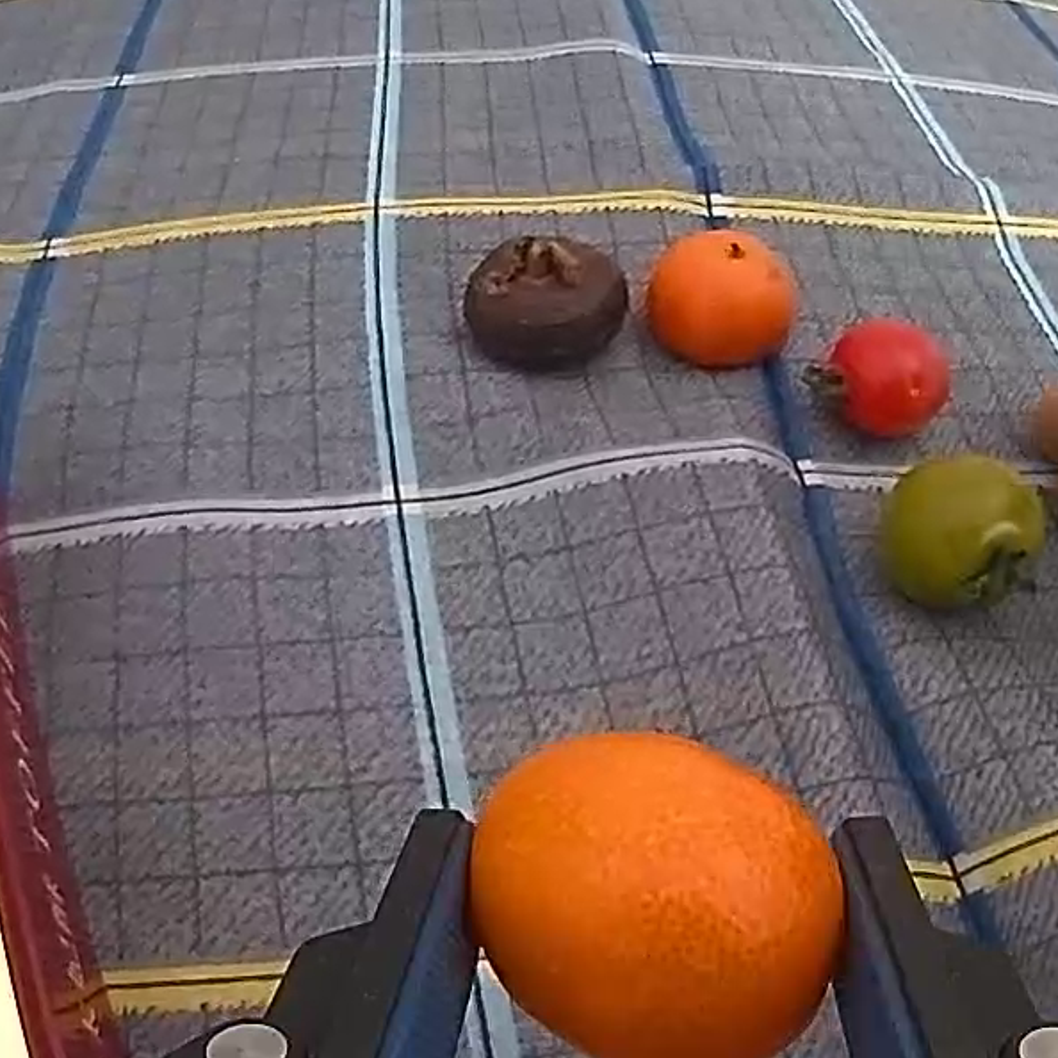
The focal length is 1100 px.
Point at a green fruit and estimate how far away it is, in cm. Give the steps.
Position in the image: (964, 520)
Opposite edges: (878, 531), (1044, 531)
Span in the image = 1044 - 878 = 166 px
Real span ≈ 3.8 cm
Distance = focal length × real span / span in the image = 1100 × 3.8 / 166 = 25.2 cm
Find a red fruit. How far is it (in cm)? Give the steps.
Position in the image: (886, 376)
Opposite edges: (842, 333), (927, 419)
Span in the image = √((927 - 842)² + (419 - 333)²) = 121 px
Real span ≈ 3.1 cm
Distance = focal length × real span / span in the image = 1100 × 3.1 / 121 = 28.2 cm
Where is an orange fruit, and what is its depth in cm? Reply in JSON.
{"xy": [647, 891], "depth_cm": 9.6}
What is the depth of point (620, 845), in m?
0.099
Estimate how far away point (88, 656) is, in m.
0.216
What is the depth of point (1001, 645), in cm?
24.7
